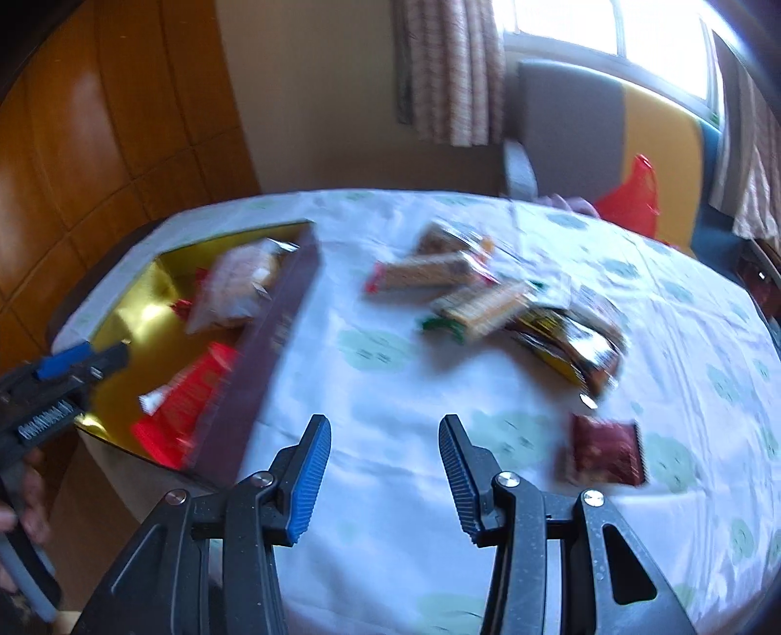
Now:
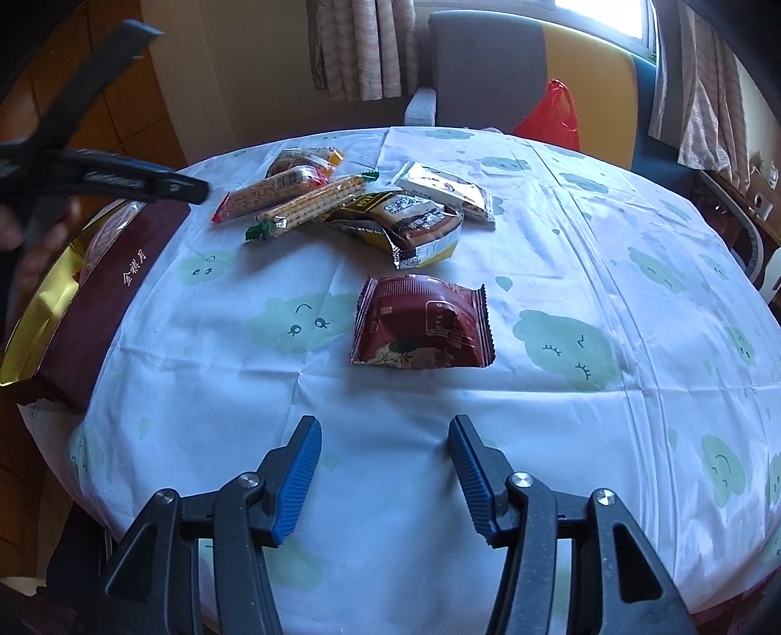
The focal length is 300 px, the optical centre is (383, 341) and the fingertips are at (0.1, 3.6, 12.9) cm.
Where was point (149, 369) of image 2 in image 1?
[342, 468]
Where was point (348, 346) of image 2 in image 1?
[549, 465]
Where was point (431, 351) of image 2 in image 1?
[607, 474]
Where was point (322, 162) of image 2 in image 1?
[479, 249]
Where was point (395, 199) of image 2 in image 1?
[573, 327]
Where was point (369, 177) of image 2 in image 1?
[536, 287]
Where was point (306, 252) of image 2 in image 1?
[490, 360]
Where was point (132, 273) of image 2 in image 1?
[279, 338]
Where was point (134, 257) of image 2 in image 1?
[281, 318]
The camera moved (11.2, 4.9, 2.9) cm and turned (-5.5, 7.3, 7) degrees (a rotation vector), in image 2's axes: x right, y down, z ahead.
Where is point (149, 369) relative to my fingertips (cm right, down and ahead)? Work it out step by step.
Same point in image 1: (342, 468)
Lens distortion: too large to triangulate
Depth by eye ≈ 15.4 cm
Right of the camera ≈ -15.6 cm
Down from the camera ≈ 1.9 cm
From the fingertips = (right, down, depth) - fingertips = (-15.6, 1.9, 15.4) - (0.1, 3.6, 12.9) = (-15.7, -1.7, 2.5) cm
Would the fingertips close on that exact spot? no
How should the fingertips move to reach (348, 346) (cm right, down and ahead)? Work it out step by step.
Same point in image 1: (549, 465)
Lens distortion: too large to triangulate
Depth by eye ≈ 15.4 cm
Right of the camera = (x - centre x) × depth / focal length = (348 - 383) × 15.4 / 300 = -1.8 cm
Down from the camera = (y - centre y) × depth / focal length = (346 - 341) × 15.4 / 300 = 0.3 cm
From the fingertips = (right, down, depth) - fingertips = (-1.8, 0.3, 15.4) - (0.1, 3.6, 12.9) = (-1.9, -3.3, 2.5) cm
Would the fingertips close on that exact spot? no
